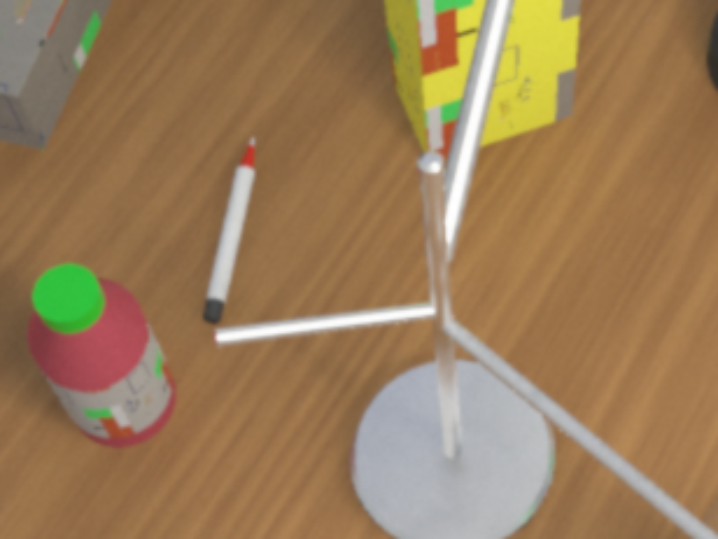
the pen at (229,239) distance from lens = 936 millimetres
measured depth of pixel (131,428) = 877 millimetres
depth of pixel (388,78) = 988 millimetres
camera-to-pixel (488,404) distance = 876 millimetres
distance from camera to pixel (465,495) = 855 millimetres
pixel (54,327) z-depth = 792 millimetres
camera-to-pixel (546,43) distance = 887 millimetres
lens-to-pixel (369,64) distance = 993 millimetres
